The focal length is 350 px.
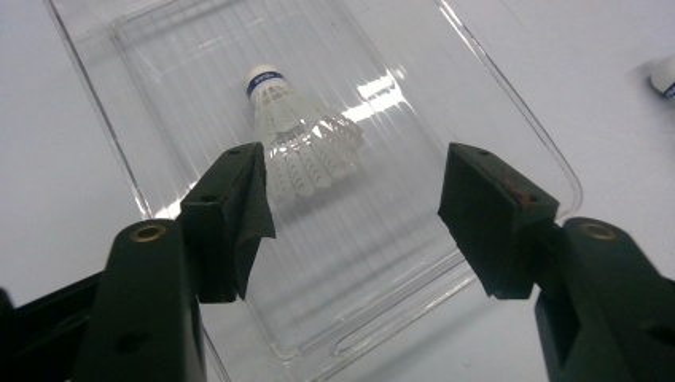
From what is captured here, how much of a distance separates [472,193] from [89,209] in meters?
0.217

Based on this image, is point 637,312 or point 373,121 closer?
point 637,312

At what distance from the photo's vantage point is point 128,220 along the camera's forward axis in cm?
20.5

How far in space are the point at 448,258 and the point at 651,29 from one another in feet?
0.769

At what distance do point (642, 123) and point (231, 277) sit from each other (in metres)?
0.288

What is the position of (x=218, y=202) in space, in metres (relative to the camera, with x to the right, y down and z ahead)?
(-0.027, 0.003, 0.078)

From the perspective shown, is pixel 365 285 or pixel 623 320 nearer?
pixel 623 320

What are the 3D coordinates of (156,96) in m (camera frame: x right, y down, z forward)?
(-0.119, -0.062, 0.225)

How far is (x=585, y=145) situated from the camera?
0.753ft

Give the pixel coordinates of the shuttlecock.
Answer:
[303,139]

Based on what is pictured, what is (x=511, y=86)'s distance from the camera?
23.7 centimetres

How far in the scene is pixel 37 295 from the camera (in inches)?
7.62

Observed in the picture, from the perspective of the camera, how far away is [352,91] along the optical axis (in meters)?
0.231

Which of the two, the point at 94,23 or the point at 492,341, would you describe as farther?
the point at 94,23

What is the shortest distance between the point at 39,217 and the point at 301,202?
156 mm

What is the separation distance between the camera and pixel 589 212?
0.219 meters

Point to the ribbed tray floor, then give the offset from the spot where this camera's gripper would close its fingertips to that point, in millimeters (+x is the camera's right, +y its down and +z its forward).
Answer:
(422,102), offset (52, -55, 123)

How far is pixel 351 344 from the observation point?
19.4 cm

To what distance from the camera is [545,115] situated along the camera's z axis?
0.234 meters
